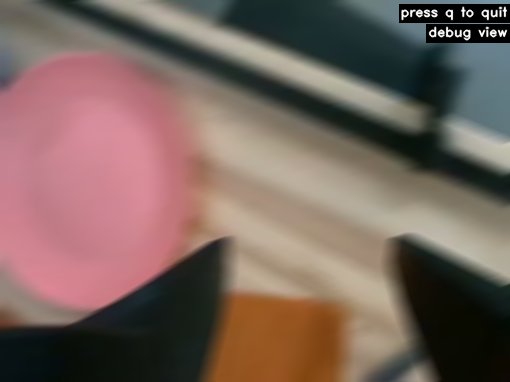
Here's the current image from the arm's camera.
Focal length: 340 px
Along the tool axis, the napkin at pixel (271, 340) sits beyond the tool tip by 137 millimeters.
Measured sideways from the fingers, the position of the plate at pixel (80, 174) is 212 millimeters to the left.
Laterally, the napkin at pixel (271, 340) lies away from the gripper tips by 16 millimeters to the left.
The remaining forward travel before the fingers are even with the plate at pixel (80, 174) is 234 millimeters.
